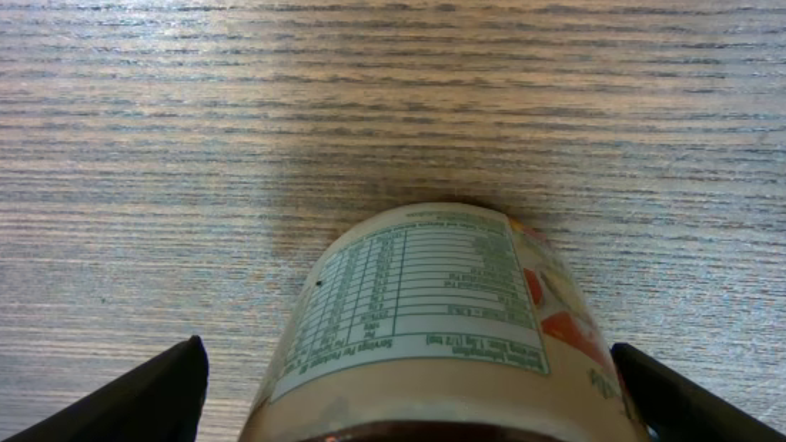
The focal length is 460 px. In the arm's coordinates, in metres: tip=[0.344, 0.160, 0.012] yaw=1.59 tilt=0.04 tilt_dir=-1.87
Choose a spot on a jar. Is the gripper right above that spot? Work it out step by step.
Jar: at (431, 325)
Going straight down, the gripper lands at: (408, 295)
Error right in the picture ≈ 0.004 m
Error up in the picture ≈ 0.025 m (measured parallel to the ground, though from here the point appears below the landing spot)
Picture right, in the arm's axes = (cos(yaw), sin(yaw)) = (cos(1.59), sin(1.59)) = (-0.019, 1.000)
Picture up, in the arm's axes = (-sin(yaw), cos(yaw)) = (-1.000, -0.019)
Move = error right × picture right + error up × picture up = 0.004 × (-0.019, 1.000) + 0.025 × (-1.000, -0.019) = (-0.025, 0.004) m
New position = tip + move = (0.344, 0.160) + (-0.025, 0.004) = (0.319, 0.164) m
Length of the move = √((-0.025)² + 0.004²) = 0.025 m
Lined up (within 0.02 m)? 0.025 ≥ 0.02, so no
